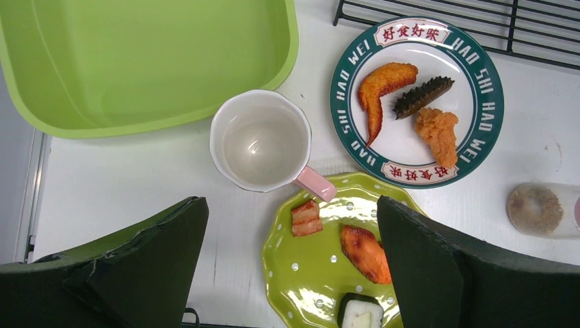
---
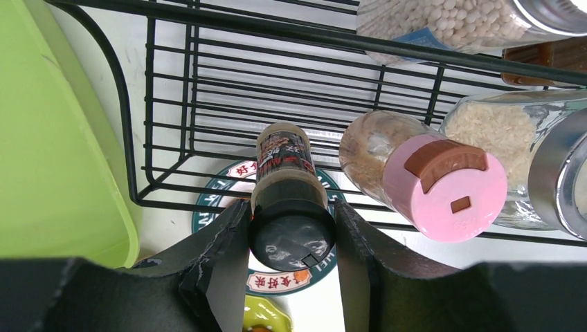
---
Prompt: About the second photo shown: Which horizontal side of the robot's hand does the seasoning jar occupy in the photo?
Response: right

